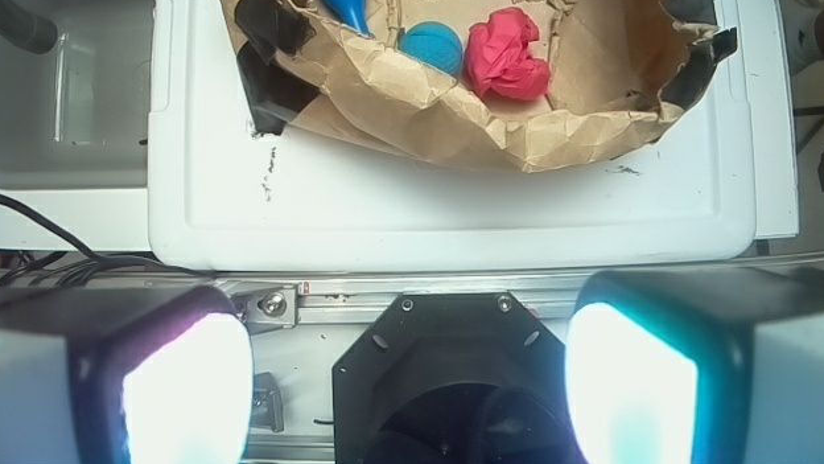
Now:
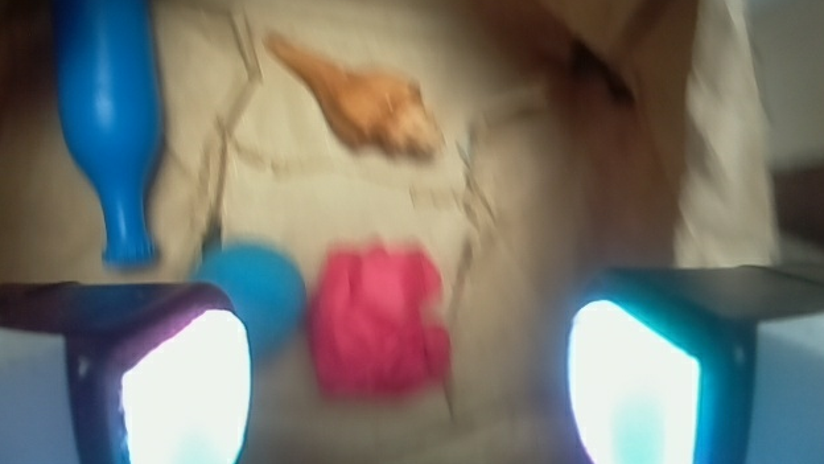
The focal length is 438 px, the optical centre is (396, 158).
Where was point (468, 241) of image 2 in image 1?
[552, 19]
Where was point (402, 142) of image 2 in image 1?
out of view
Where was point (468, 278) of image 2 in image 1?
[555, 41]
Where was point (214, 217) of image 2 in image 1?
[400, 23]
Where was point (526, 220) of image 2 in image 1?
[588, 2]
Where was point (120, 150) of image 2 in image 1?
out of view
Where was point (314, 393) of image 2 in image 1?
hidden
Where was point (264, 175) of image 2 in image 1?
out of view
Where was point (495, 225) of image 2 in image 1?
[568, 8]
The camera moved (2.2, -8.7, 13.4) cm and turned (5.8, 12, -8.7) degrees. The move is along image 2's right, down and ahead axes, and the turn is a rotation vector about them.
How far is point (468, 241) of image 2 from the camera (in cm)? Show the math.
Same point in image 1: (552, 19)
Lens distortion: small
With the camera's turn undone = (552, 19) rotated by (-5.8, -12, 8.7) degrees = (467, 89)
Parallax in y = 89 − 241 = -152 px
Pixels from centre = 89 − 158 = -69 px
Depth = (focal length × move down − pixels from centre × move ahead) / parallax = (438 × (-8.7) − (-69) × 13.4) / (-152) = (-3810.6 − (-924.6)) / (-152) = -2886 / (-152) = 19.0 cm
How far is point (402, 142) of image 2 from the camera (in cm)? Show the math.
Same point in image 1: out of view, so can't triangulate
Depth ≈ 18.0 cm
